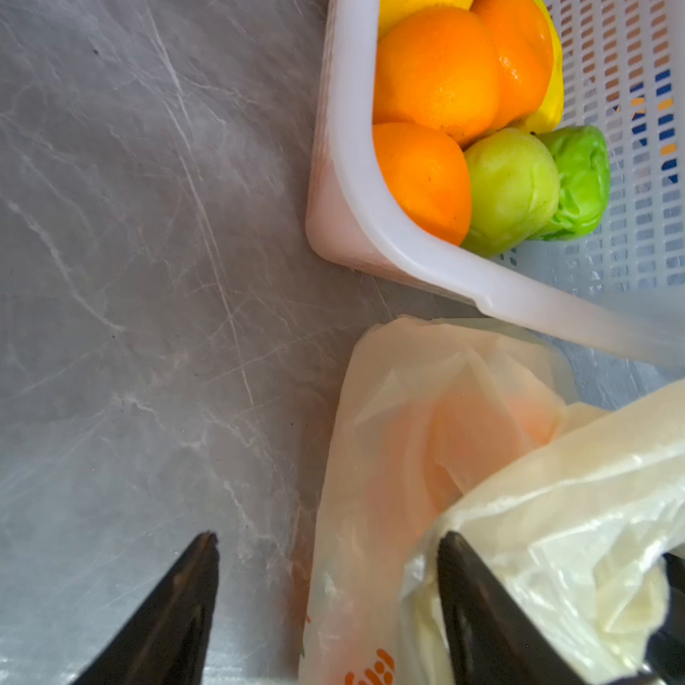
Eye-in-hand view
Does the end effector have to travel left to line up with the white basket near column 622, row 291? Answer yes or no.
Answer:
No.
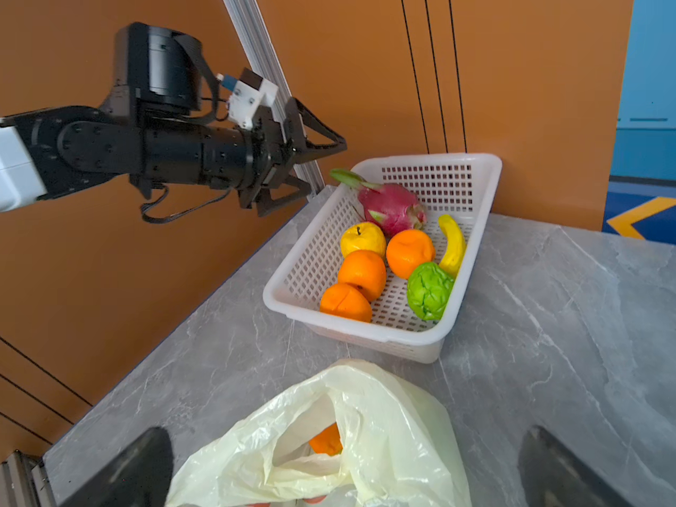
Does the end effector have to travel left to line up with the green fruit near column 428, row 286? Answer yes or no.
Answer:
No.
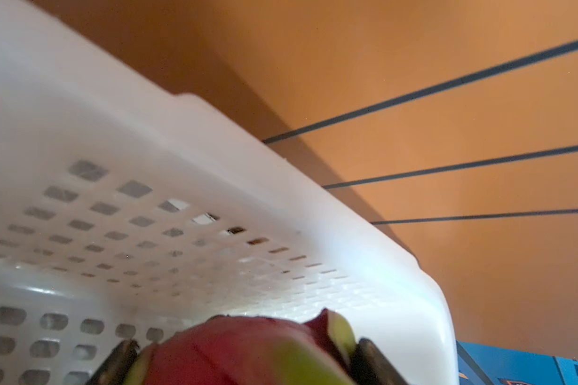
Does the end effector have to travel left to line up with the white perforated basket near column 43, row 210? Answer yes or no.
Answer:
Yes.
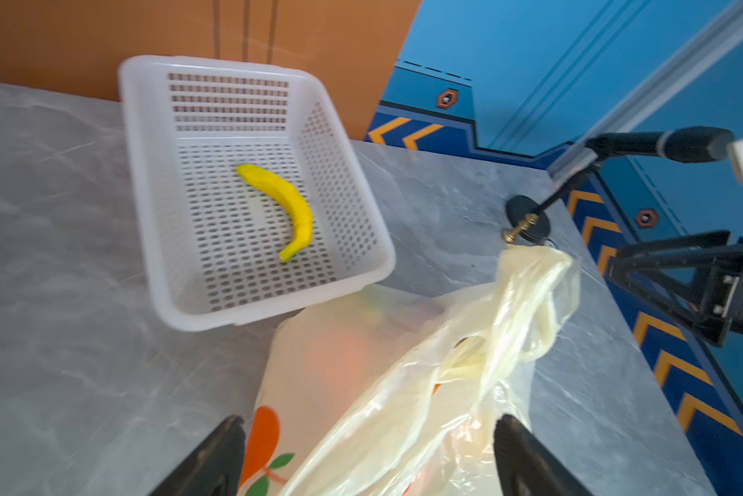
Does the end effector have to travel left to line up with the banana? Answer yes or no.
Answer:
Yes.
